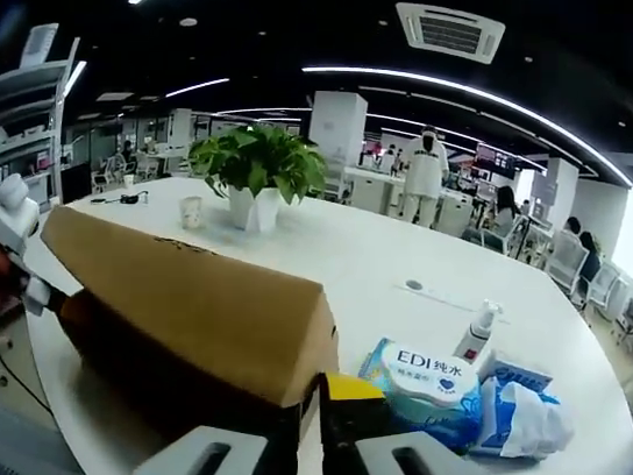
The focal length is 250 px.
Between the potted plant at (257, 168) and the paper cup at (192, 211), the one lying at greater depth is the paper cup.
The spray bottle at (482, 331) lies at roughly 23.0 cm from the camera.
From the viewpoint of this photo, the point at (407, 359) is 21.8 cm away.
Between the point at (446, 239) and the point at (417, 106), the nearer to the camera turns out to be the point at (446, 239).
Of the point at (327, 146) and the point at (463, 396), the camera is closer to the point at (463, 396).
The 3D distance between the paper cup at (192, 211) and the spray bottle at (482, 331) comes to 71.3 cm.
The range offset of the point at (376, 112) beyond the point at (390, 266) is 485.2 cm.
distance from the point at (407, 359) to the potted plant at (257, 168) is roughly 48.2 cm
